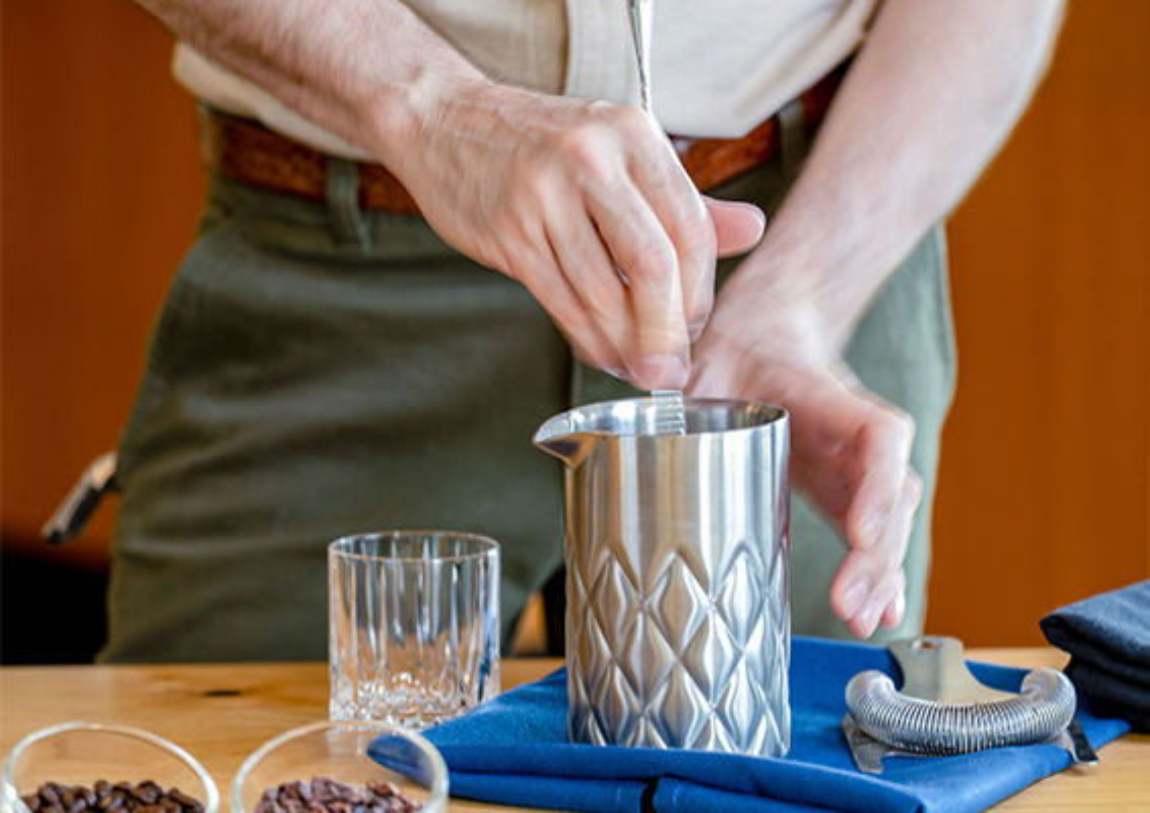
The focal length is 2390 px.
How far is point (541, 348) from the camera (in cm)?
128.4
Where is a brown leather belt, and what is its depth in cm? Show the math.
Position in the image: (389, 194)
Edges: (206, 163), (815, 127)
Span in pixels = sqrt((815 - 206)^2 + (163 - 127)^2) = 610 px
Actual span: about 32.7 cm
Distance = focal length * actual span / span in pixels = 2390 * 32.7 / 610 = 128.1 cm
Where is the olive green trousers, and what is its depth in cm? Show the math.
Position in the image: (395, 421)
Edges: (120, 452), (949, 354)
Span in pixels = sqrt((949 - 120)^2 + (452 - 354)^2) = 835 px
Actual span: about 45.7 cm
Distance = focal length * actual span / span in pixels = 2390 * 45.7 / 835 = 130.8 cm
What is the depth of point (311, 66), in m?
1.101
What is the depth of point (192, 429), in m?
1.342
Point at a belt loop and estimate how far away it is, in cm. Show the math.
Position in the image: (346, 204)
Edges: (338, 159), (352, 244)
Span in pixels = sqrt((352 - 338)^2 + (244 - 159)^2) = 86 px
Actual span: about 4.6 cm
Distance = focal length * actual span / span in pixels = 2390 * 4.6 / 86 = 127.8 cm
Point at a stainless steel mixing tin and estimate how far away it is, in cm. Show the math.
Position in the image: (677, 574)
Edges: (665, 399), (689, 744)
Span in pixels = sqrt((689 - 665)^2 + (744 - 399)^2) = 346 px
Actual span: about 13.7 cm
Distance = focal length * actual span / span in pixels = 2390 * 13.7 / 346 = 94.6 cm
